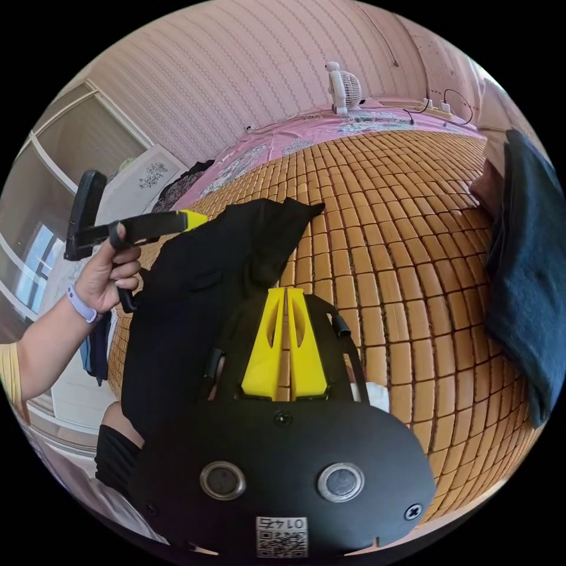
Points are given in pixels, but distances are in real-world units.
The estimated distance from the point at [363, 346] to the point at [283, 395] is 8.7 cm.
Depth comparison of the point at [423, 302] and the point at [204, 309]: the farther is the point at [204, 309].
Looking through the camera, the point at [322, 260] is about 18.3 cm away.
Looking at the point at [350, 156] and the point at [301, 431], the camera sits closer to the point at [301, 431].
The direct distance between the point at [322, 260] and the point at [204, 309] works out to 18.8 cm.
